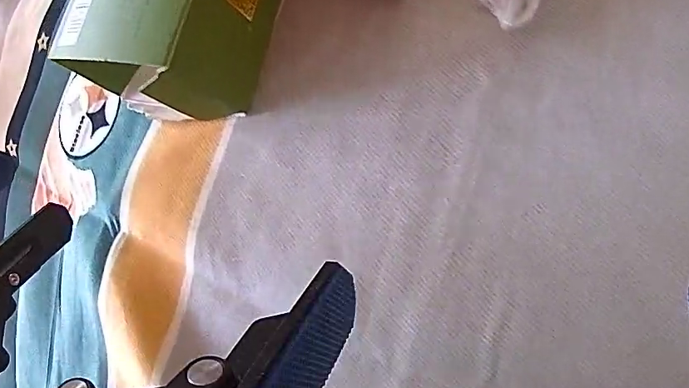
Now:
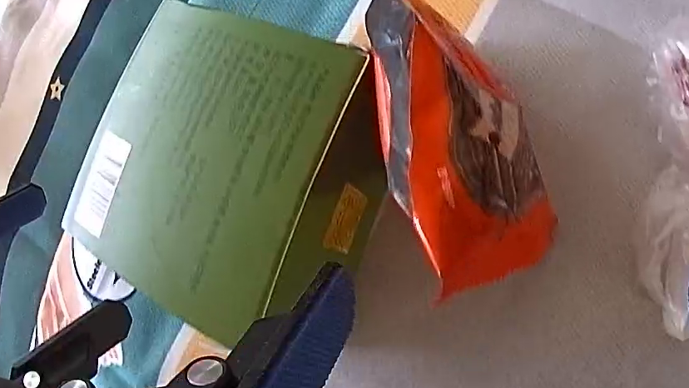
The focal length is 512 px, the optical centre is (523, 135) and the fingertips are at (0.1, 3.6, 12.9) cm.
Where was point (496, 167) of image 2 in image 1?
out of view
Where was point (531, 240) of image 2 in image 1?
out of view
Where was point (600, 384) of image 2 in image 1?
[458, 89]
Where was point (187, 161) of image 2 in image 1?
out of view
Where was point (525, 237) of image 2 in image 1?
out of view
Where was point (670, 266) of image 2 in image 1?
out of view
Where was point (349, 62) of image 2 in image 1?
out of view
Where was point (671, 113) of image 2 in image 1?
out of view
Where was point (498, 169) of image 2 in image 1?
out of view
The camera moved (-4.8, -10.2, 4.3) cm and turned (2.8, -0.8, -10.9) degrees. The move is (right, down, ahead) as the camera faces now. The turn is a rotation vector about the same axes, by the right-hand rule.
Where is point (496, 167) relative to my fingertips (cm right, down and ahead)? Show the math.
In image 1: out of view, so can't triangulate
Depth ≈ 12.5 cm
Right of the camera = (x - centre x) · depth / focal length = (496 - 523) · 12.5 / 512 = -0.7 cm
Down from the camera = (y - centre y) · depth / focal length = (167 - 135) · 12.5 / 512 = 0.8 cm
Offset = (right, down, depth) - fingertips = (-0.7, 0.8, 12.5) - (0.1, 3.6, 12.9) = (-0.8, -2.8, -0.4) cm
Would closing now pinch that exact spot? no
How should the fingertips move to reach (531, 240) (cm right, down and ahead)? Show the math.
In image 1: out of view, so can't triangulate
Depth ≈ 14.3 cm
Right of the camera = (x - centre x) · depth / focal length = (531 - 523) · 14.3 / 512 = 0.2 cm
Down from the camera = (y - centre y) · depth / focal length = (240 - 135) · 14.3 / 512 = 2.9 cm
Offset = (right, down, depth) - fingertips = (0.2, 2.9, 14.3) - (0.1, 3.6, 12.9) = (0.1, -0.7, 1.4) cm
Would closing now pinch that exact spot? no
